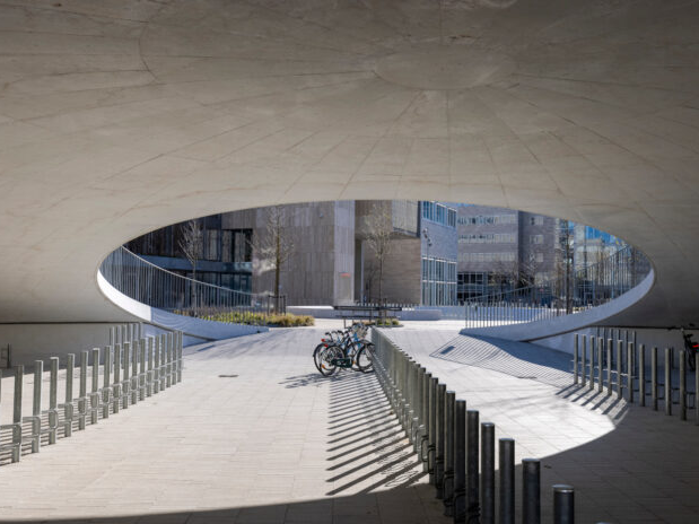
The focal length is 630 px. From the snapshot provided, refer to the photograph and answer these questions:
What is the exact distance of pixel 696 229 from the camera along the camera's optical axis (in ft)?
38.9

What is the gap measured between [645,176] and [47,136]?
8.41 metres

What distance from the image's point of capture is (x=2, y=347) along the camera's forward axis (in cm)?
1642

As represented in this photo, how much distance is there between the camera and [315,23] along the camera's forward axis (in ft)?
16.9

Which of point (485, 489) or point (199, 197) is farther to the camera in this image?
point (199, 197)

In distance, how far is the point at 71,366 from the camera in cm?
799

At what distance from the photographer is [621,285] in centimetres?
1860

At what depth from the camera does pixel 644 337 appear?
704 inches

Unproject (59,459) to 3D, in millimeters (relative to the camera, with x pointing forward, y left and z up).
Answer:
(7067, 3233, -2196)

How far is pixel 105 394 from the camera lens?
9.51m

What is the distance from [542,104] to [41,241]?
34.0 feet

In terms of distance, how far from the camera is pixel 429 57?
590cm

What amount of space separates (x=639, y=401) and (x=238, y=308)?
18268 millimetres

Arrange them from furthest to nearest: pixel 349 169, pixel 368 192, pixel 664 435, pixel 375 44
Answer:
pixel 368 192, pixel 349 169, pixel 664 435, pixel 375 44

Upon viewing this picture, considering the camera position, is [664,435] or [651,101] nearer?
[651,101]

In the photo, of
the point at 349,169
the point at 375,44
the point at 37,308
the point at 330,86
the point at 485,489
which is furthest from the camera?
the point at 37,308

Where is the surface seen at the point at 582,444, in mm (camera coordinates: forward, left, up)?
(7930, -2956, -2316)

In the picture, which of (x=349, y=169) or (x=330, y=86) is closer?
(x=330, y=86)

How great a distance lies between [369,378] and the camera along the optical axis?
45.4ft

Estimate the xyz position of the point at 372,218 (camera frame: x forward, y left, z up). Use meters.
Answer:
(45.51, -1.64, 3.15)

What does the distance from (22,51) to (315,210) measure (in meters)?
37.7

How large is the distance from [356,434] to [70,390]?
3.73 metres

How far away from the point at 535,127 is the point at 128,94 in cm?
483
